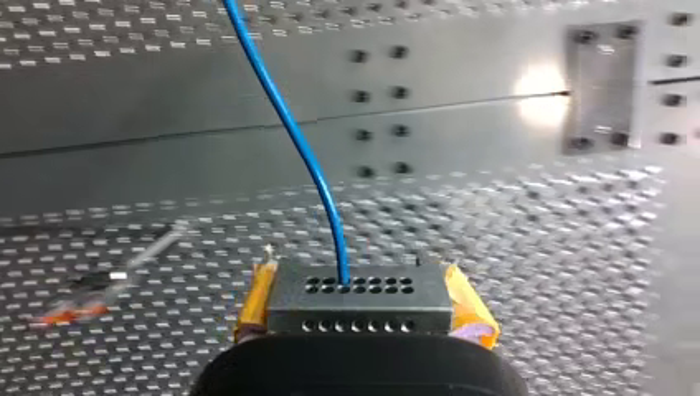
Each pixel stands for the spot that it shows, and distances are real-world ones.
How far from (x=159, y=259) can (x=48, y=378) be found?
159mm

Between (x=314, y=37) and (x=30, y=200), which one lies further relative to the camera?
(x=30, y=200)

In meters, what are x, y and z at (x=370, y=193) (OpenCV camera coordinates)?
(0.015, -0.015, 0.410)

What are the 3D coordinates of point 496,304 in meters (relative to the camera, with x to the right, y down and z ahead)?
(0.125, 0.080, 0.432)

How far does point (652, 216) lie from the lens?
41.2 centimetres

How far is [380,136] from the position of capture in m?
0.40

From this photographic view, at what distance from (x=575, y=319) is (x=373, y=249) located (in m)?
0.19

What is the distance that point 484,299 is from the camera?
1.416ft

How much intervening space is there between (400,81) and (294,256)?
0.17 metres

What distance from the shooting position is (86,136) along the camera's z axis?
40.2 centimetres

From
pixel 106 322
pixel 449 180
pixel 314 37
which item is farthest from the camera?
pixel 106 322

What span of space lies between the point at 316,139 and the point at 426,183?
9.7 centimetres

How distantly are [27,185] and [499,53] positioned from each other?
39.5 cm

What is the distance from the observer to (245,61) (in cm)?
38.7

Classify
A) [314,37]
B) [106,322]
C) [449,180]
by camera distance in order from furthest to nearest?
1. [106,322]
2. [449,180]
3. [314,37]

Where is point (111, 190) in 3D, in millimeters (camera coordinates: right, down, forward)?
(-199, -18, 412)

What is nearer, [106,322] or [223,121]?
[223,121]

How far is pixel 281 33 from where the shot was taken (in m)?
0.38

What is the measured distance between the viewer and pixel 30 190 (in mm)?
413

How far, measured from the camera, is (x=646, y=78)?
38.6 cm

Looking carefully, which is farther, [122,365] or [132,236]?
[122,365]

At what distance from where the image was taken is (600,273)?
425mm

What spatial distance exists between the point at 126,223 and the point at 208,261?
0.07 metres
